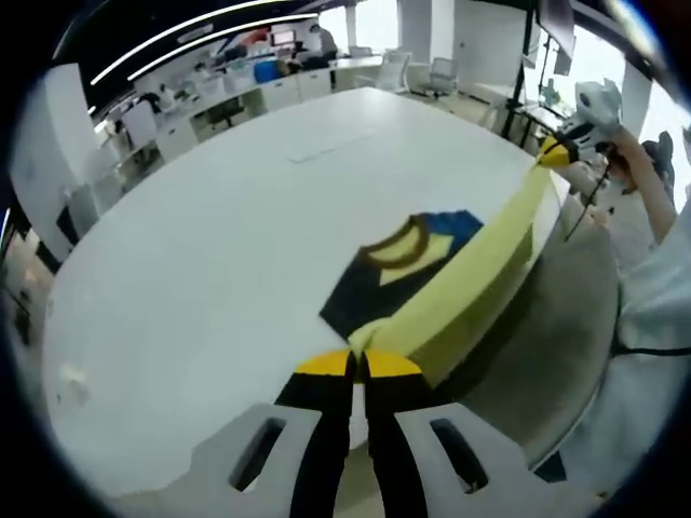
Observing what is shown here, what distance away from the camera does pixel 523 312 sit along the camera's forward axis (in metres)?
0.293

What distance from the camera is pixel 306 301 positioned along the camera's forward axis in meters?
0.328

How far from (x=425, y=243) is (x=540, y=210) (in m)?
0.361

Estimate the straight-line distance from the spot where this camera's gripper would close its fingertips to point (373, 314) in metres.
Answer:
0.188

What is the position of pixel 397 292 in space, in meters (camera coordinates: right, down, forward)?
(0.063, 0.055, 0.326)

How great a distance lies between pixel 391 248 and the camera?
1.237 feet

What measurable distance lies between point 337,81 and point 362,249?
3865 millimetres

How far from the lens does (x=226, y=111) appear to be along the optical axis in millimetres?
2279

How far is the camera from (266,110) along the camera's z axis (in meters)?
1.916

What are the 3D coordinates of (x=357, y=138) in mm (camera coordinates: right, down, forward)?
(10, -355, 639)

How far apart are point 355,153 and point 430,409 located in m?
0.611

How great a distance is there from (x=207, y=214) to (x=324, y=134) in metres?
0.443

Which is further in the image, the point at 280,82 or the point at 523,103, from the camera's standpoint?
the point at 280,82

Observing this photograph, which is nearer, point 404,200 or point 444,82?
point 404,200

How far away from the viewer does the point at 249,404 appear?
235 millimetres

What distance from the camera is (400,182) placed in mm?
491

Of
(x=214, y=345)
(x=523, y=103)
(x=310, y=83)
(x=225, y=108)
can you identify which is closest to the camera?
(x=214, y=345)

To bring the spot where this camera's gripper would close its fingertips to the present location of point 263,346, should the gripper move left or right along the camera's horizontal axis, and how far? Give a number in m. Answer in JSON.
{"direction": "left", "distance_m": 0.125}

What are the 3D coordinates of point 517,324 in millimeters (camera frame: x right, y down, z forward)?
(256, 109, 282)

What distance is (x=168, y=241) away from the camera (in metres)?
0.425

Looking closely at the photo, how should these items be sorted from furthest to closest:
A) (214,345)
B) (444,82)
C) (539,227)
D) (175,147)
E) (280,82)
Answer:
(444,82) > (280,82) > (175,147) > (539,227) > (214,345)

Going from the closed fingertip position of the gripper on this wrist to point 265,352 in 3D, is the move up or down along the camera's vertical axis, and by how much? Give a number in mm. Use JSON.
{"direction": "down", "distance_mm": 85}

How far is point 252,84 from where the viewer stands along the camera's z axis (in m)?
1.702

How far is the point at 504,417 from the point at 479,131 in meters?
0.917

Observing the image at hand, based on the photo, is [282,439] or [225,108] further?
[225,108]

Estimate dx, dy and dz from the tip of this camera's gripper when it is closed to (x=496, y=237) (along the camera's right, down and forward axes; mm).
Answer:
(127, -65, 50)

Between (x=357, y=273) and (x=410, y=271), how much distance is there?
8.2 centimetres
